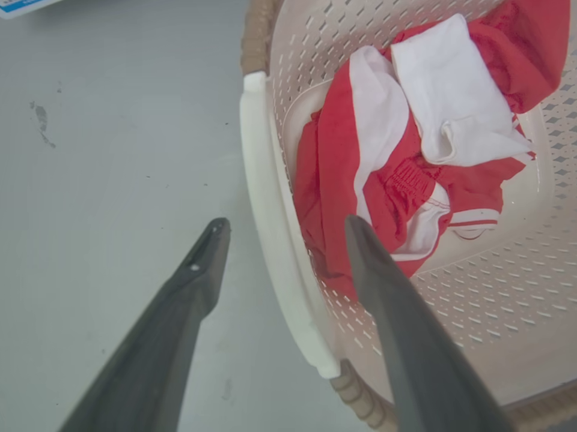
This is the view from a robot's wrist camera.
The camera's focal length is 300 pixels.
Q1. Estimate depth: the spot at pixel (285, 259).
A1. The distance from the camera to the spot at pixel (285, 259) is 12.1 centimeters.

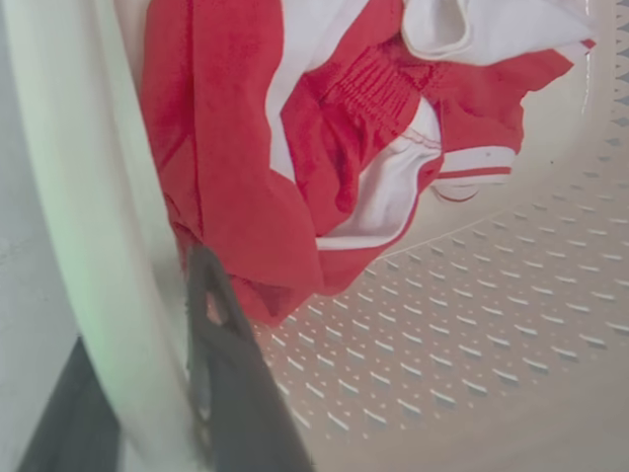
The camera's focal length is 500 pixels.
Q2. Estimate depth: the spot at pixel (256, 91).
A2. The distance from the camera to the spot at pixel (256, 91) is 17.6 centimeters.

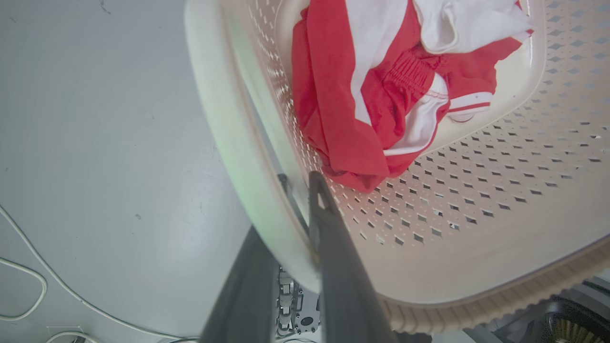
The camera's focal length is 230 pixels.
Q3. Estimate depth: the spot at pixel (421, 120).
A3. The distance from the camera to the spot at pixel (421, 120) is 21.5 centimeters.

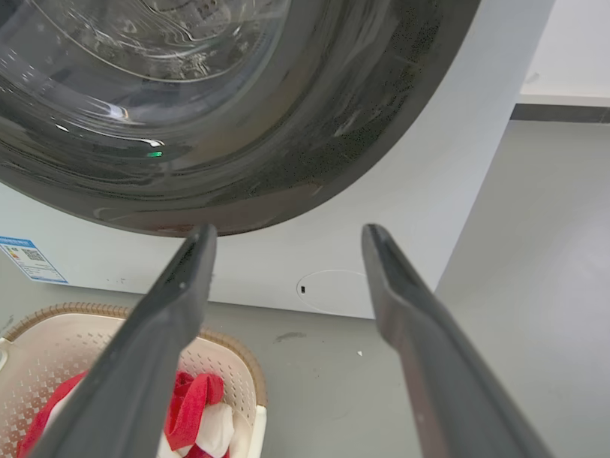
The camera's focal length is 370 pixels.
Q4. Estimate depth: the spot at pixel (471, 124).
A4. The distance from the camera to the spot at pixel (471, 124) is 29.7 centimeters.

